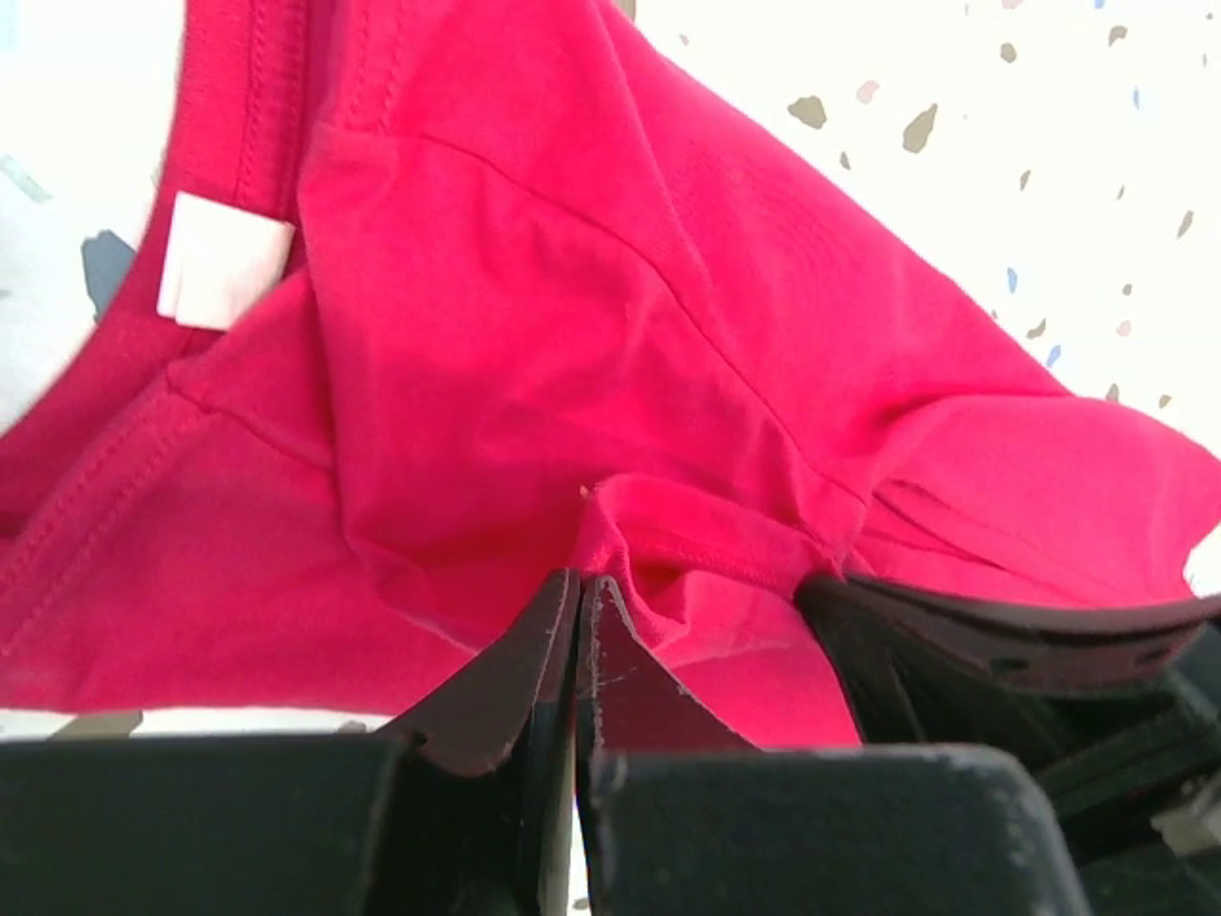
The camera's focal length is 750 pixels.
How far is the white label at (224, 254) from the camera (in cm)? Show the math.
Actual size: about 2.7 cm
Endpoints: (206, 329), (236, 211)
Apparent size = sqrt((236 - 206)^2 + (329 - 211)^2) = 122 px
Depth = focal length * actual size / apparent size = 750 * 2.7 / 122 = 16.6 cm
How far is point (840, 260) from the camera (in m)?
0.254
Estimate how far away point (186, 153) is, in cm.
16.2
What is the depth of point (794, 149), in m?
0.252
